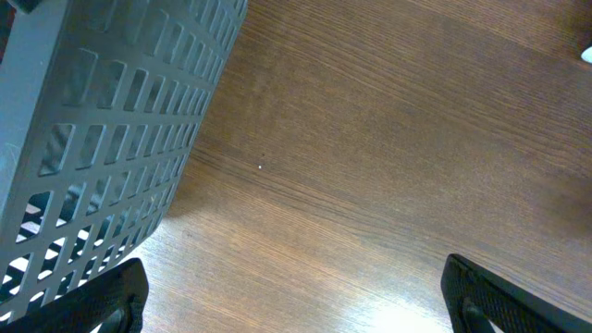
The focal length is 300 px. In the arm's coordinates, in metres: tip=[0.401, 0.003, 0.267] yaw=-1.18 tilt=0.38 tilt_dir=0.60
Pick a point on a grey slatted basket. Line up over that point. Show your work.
Grey slatted basket: pixel (112, 67)
Spot straight below the gripper: (315, 177)
Gap right in the image ≈ -0.099 m
Gap up in the image ≈ 0.079 m
Image right, in the arm's axes = (cos(yaw), sin(yaw)) = (cos(-1.18), sin(-1.18)) = (0.381, -0.925)
Image up, in the arm's axes = (-sin(yaw), cos(yaw)) = (0.925, 0.381)
Move = gap right · image right + gap up · image up = -0.099 · (0.381, -0.925) + 0.079 · (0.925, 0.381) = (0.035, 0.122) m
Target = tip + move = (0.401, 0.003) + (0.035, 0.122) = (0.436, 0.125) m
Distance to move = √(0.035² + 0.122²) = 0.127 m
Lined up already (within 0.02 m)? 0.127 ≥ 0.02, so no
